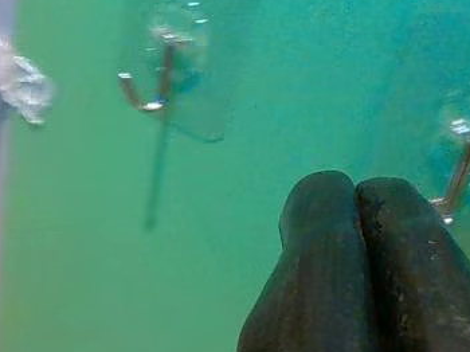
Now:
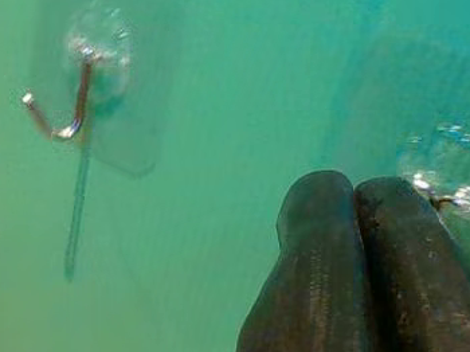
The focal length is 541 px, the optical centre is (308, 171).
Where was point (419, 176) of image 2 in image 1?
[457, 123]
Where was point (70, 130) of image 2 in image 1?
[155, 104]
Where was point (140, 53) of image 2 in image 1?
[215, 36]
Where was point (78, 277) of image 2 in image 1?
[159, 234]
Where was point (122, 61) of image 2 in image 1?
[200, 44]
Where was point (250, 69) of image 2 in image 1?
[311, 44]
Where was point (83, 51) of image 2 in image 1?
[166, 37]
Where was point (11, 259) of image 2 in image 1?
[97, 223]
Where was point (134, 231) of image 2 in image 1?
[210, 190]
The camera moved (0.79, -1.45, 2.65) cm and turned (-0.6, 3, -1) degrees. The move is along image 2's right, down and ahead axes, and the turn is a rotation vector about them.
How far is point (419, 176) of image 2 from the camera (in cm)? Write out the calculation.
In image 1: (457, 123)
Lens distortion: small
Without the rotation = (457, 123) rotated by (0.6, -3, 1) degrees = (428, 120)
Disparity in y = 120 - 176 = -56 px
Pixels from centre = 120 - 171 = -51 px
Depth = (focal length * move down - pixels from centre * move ahead) / disparity = (541 * (-1.45) - (-51) * 2.65) / (-56) = (-784.45 - (-135.15)) / (-56) = -649.3 / (-56) = 11.6 cm
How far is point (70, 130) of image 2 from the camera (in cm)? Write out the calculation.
In image 1: (155, 104)
Lens distortion: small
Without the rotation = (155, 104) rotated by (0.6, -3, 1) degrees = (125, 94)
Disparity in x = 125 - 70 = 55 px
Pixels from centre = 125 - 308 = -183 px
Depth = (focal length * move right - pixels from centre * move ahead) / disparity = (541 * 0.79 - (-183) * 2.65) / 55 = (427.39 - (-484.95)) / 55 = 912.34 / 55 = 16.6 cm
